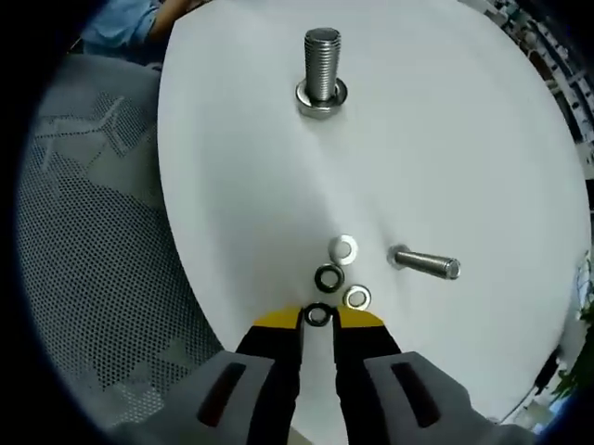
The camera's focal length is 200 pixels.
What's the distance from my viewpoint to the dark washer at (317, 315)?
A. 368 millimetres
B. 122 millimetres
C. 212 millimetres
B. 122 millimetres
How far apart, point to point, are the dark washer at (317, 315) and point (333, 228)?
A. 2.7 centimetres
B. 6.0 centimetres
B. 6.0 centimetres
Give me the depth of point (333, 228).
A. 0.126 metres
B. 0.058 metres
A. 0.126 metres
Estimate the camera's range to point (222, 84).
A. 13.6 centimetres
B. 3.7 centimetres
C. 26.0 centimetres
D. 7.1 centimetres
A. 13.6 centimetres
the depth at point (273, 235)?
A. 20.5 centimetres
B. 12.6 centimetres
B. 12.6 centimetres
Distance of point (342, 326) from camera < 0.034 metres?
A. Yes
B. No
B. No
